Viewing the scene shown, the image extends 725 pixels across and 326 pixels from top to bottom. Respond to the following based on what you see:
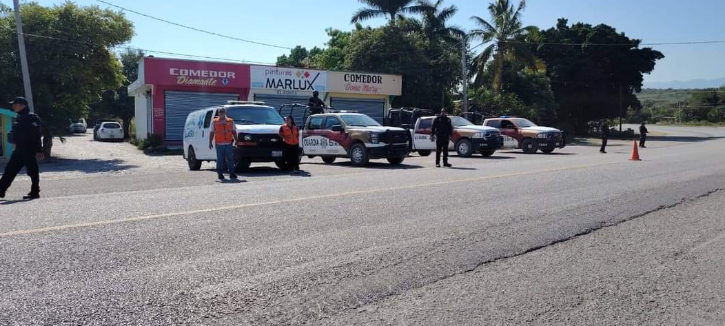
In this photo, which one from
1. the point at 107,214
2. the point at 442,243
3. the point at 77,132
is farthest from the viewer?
the point at 77,132

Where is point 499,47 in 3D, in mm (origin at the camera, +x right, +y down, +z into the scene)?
(10414, -8815, 46387)

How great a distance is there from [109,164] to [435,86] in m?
26.8

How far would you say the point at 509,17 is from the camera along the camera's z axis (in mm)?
46381

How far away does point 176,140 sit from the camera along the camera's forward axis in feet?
103

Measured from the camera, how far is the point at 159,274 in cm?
483

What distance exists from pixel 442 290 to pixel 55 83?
23767 millimetres

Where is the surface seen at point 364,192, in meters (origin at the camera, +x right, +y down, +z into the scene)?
(0.03, 0.48, 9.89)

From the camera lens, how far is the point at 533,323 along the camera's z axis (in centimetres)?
405

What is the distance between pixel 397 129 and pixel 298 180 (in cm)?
653

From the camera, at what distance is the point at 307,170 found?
638 inches

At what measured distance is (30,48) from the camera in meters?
23.6

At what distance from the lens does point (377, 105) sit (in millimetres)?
38366

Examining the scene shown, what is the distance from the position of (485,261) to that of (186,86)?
28166 mm

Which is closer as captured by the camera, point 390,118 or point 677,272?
point 677,272

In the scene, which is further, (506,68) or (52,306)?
(506,68)

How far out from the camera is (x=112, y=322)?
3.82 metres

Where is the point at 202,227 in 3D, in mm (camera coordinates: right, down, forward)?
(-1761, 707, 6742)

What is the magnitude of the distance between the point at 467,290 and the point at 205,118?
13188 mm

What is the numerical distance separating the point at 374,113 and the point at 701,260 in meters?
32.6

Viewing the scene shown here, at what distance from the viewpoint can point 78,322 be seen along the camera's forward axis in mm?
3812

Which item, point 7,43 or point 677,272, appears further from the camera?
point 7,43

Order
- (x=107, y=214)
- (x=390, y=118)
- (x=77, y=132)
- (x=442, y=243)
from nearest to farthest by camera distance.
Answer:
1. (x=442, y=243)
2. (x=107, y=214)
3. (x=390, y=118)
4. (x=77, y=132)
